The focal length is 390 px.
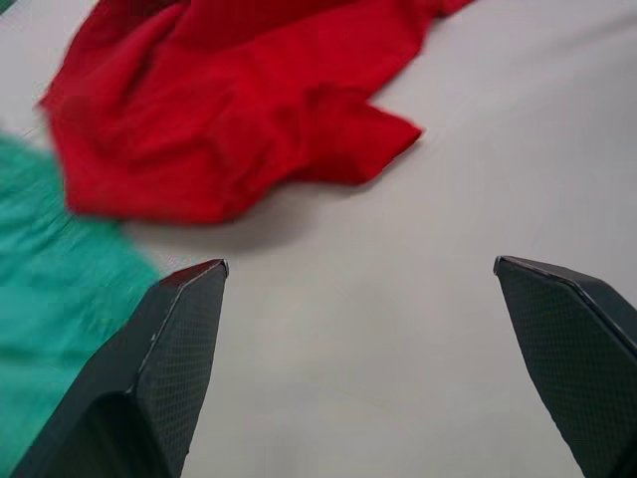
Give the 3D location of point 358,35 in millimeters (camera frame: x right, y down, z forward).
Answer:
(29, -145, 278)

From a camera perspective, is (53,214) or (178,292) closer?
(178,292)

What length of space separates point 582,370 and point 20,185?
26.4 centimetres

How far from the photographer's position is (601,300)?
0.223 ft

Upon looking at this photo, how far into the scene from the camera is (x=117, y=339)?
0.209 feet

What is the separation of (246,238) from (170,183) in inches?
2.32

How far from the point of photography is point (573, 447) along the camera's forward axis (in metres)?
0.071

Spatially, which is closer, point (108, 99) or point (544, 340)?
point (544, 340)

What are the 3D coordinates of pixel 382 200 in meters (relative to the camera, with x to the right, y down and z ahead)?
(0.032, -0.019, 0.194)

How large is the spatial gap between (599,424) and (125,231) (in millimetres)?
221

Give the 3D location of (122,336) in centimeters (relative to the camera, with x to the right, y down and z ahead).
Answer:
(-3.2, 1.6, 6.4)

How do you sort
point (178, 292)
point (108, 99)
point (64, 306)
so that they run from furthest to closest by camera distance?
1. point (108, 99)
2. point (64, 306)
3. point (178, 292)

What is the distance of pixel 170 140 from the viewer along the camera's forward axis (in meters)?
0.227

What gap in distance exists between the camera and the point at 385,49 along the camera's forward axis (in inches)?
10.62

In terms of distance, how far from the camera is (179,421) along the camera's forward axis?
0.067 m

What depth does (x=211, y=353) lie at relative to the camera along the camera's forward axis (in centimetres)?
8.8

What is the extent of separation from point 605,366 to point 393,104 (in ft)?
0.657

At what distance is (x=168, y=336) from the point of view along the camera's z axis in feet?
0.212

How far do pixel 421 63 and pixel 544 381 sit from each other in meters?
0.231

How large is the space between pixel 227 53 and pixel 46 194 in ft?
0.496

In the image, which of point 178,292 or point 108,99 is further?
point 108,99

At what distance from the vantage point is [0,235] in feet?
0.640

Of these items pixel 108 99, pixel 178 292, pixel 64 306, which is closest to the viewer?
pixel 178 292
